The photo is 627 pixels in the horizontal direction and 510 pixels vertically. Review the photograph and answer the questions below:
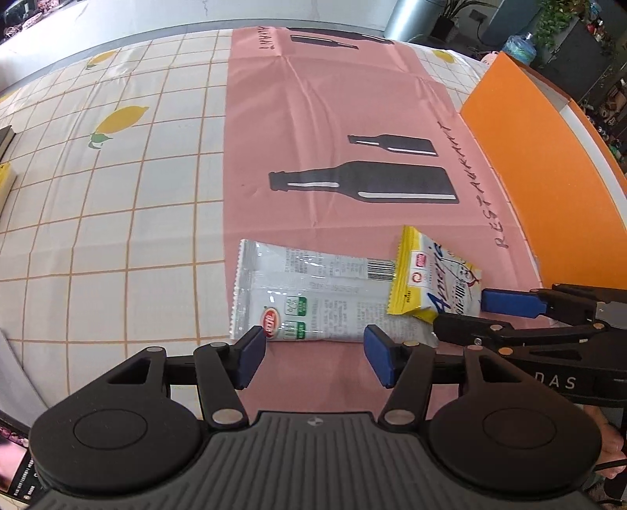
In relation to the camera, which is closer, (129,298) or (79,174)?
(129,298)

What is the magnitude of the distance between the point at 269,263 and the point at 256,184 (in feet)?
0.228

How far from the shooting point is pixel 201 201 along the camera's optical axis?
0.198 meters

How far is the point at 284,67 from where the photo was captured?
0.279m

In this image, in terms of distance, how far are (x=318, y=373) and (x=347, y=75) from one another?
0.320m

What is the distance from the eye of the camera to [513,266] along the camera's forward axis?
239 millimetres

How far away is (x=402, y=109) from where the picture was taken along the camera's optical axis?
29.3cm

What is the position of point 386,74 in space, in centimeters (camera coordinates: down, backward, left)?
(-24.6, -32.0, -9.5)

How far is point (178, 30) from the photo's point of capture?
97.2cm

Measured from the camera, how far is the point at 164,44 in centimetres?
27.7

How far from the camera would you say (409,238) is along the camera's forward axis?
0.197 meters

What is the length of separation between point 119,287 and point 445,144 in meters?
0.334

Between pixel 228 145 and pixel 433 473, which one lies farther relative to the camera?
pixel 228 145

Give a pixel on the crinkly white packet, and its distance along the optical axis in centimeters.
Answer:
[310, 300], 17.5 centimeters

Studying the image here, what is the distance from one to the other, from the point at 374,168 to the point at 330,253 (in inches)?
3.80

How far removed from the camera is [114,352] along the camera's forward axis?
145 millimetres

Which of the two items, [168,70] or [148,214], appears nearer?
[148,214]

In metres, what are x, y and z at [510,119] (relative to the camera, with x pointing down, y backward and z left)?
(-0.162, -0.248, -0.222)
